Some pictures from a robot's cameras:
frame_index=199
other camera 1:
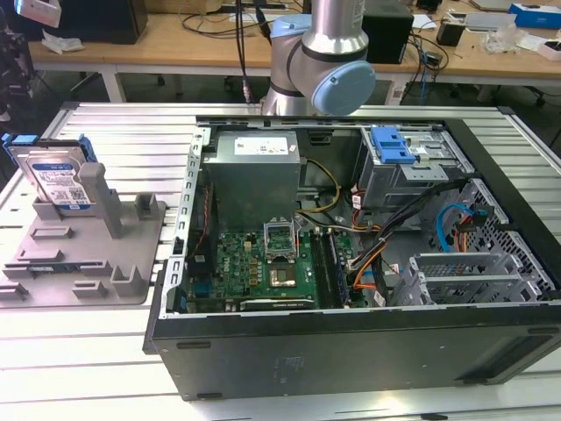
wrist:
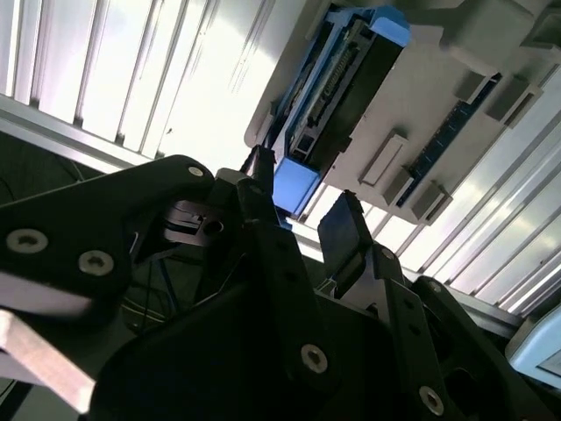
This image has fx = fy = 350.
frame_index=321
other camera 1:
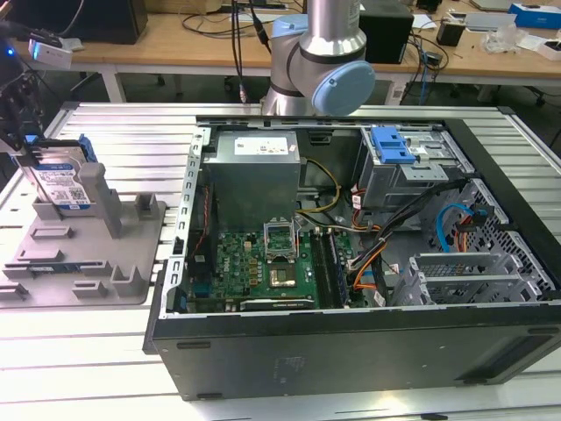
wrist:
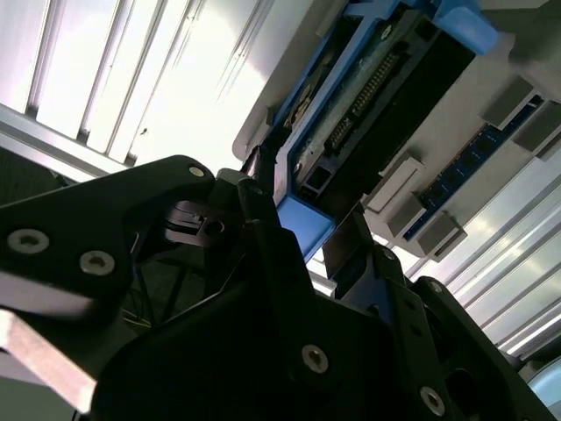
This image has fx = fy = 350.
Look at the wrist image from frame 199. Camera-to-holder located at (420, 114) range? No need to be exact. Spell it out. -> Thirty-one centimetres.
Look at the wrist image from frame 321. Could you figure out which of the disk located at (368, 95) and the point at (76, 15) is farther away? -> The point at (76, 15).
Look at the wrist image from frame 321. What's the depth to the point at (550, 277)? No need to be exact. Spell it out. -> Thirty-five centimetres.
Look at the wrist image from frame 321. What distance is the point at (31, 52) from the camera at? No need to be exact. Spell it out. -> Twenty-five centimetres.
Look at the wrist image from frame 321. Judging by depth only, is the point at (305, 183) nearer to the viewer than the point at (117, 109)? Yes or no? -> Yes.
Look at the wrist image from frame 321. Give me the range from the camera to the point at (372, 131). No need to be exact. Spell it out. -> Eleven centimetres.
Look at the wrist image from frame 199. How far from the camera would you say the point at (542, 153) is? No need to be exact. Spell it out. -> Thirty-four centimetres.
